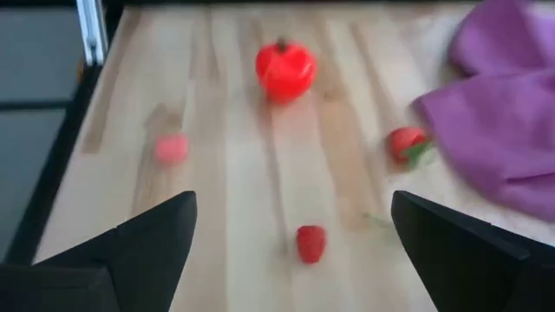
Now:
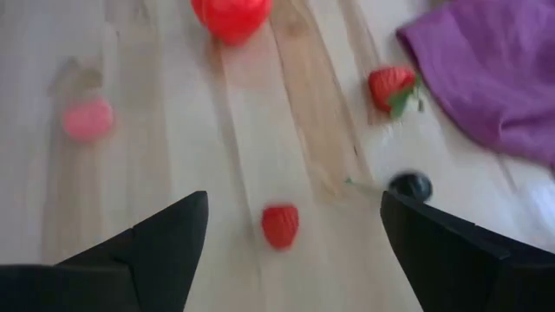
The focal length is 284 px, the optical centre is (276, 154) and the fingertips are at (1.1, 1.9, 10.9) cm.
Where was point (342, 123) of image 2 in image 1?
[365, 169]
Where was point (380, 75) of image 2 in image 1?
[396, 134]
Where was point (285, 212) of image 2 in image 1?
[315, 232]
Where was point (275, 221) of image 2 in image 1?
[307, 239]
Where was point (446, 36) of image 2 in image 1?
[455, 107]
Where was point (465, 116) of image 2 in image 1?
[470, 170]
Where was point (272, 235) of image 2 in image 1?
[304, 250]
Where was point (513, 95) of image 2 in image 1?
[514, 157]
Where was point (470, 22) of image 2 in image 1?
[476, 97]
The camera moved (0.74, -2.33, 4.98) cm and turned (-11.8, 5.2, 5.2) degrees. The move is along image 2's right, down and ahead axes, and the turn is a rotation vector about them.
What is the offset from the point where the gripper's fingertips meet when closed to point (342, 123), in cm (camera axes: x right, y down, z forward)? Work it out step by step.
Same point in image 1: (365, 169)
Lens distortion: small
With the camera's turn undone = (365, 169) rotated by (11.8, -5.2, -5.2) degrees = (337, 104)
Disparity in y = 104 - 123 = -19 px
Pixels from centre = 104 - 154 = -50 px
Depth = (focal length · move down - pixels from centre · move ahead) / disparity = (284 · (-2.33) - (-50) · 4.98) / (-19) = (-661.72 - (-249)) / (-19) = -412.72 / (-19) = 21.7 cm
Right of the camera = (x - centre x) · depth / focal length = (342 - 276) · 21.7 / 284 = 5.0 cm
Down from the camera = (y - centre y) · depth / focal length = (123 - 154) · 21.7 / 284 = -2.4 cm
From the fingertips = (right, down, depth) - fingertips = (5.0, -2.4, 21.7) - (1.1, 1.9, 10.9) = (3.9, -4.3, 10.8) cm
Would the fingertips close on that exact spot? no
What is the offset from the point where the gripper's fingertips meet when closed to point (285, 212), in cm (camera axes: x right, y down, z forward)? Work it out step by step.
Same point in image 1: (315, 232)
Lens distortion: small
With the camera's turn undone = (315, 232) rotated by (11.8, -5.2, -5.2) degrees = (292, 169)
Disparity in y = 169 - 212 = -43 px
Pixels from centre = 169 - 154 = 15 px
Depth = (focal length · move down - pixels from centre · move ahead) / disparity = (284 · (-2.33) - 15 · 4.98) / (-43) = (-661.72 - 74.7) / (-43) = -736.42 / (-43) = 17.1 cm
Right of the camera = (x - centre x) · depth / focal length = (285 - 276) · 17.1 / 284 = 0.5 cm
Down from the camera = (y - centre y) · depth / focal length = (212 - 154) · 17.1 / 284 = 3.5 cm
From the fingertips = (right, down, depth) - fingertips = (0.5, 3.5, 17.1) - (1.1, 1.9, 10.9) = (-0.6, 1.6, 6.2) cm
Would the fingertips close on that exact spot? no
